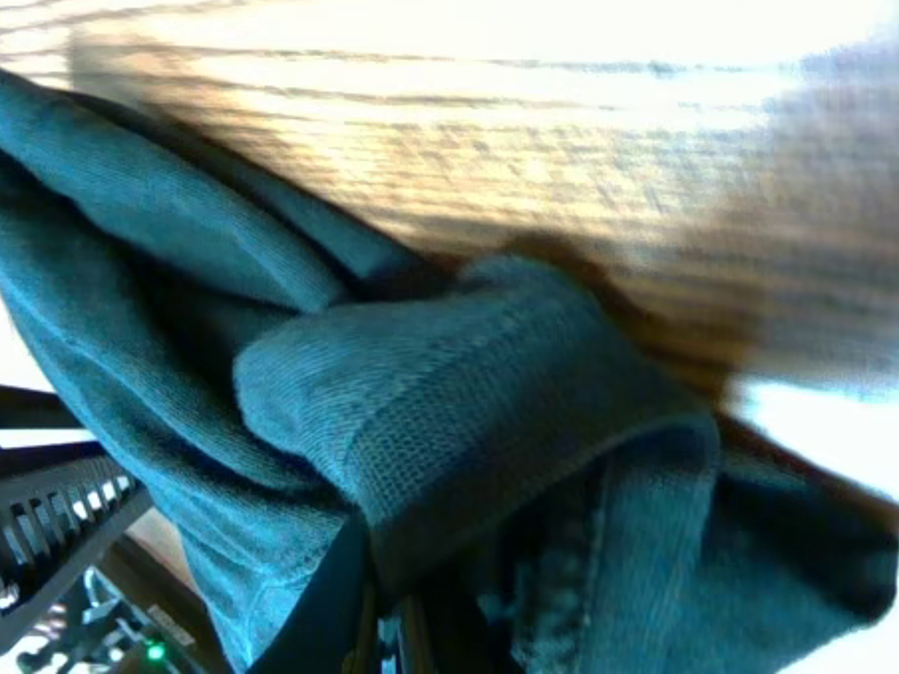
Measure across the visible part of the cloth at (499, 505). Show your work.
Actual size ≈ 16.6 cm
Endpoints: (15, 325), (839, 633)
Size in pixels = √((839 - 15)² + (633 - 325)²) = 880 px
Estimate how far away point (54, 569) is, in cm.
19.8
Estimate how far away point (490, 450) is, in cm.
7.8
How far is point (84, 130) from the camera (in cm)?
12.6
